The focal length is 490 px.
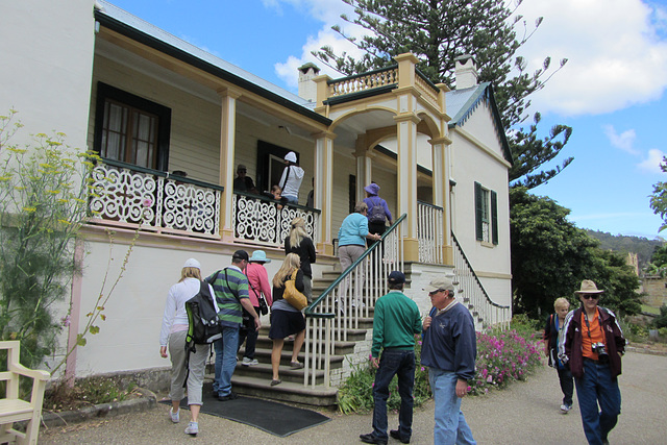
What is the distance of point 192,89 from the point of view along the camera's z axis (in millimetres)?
9305

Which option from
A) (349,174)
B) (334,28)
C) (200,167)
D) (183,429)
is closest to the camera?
(183,429)

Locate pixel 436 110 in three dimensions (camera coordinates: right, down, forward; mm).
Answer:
(2377, -2583, 11391)

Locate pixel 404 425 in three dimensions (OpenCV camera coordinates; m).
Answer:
(0.73, 2.09, 5.05)

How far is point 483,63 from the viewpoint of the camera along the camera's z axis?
25578mm

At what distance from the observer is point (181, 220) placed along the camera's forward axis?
7316 millimetres

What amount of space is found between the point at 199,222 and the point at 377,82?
531cm

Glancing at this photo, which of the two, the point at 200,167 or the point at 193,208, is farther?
the point at 200,167

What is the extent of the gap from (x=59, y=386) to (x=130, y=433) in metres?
1.01

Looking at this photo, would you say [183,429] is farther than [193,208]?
No

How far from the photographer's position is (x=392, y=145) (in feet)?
53.8

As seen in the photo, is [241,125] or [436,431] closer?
[436,431]

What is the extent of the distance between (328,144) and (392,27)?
17.7m

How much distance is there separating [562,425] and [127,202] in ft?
20.7

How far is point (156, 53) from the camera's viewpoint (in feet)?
24.2

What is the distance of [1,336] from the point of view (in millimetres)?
4656

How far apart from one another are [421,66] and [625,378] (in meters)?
20.0

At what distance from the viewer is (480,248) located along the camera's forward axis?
15.9 meters

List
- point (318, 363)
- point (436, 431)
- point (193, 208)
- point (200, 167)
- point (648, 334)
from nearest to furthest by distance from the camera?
point (436, 431) < point (318, 363) < point (193, 208) < point (200, 167) < point (648, 334)

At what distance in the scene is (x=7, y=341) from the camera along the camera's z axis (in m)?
4.42

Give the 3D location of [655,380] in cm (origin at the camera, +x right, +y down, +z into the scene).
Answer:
(628, 309, 960)

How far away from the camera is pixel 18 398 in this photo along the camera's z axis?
4.35 m

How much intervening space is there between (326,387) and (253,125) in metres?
6.76
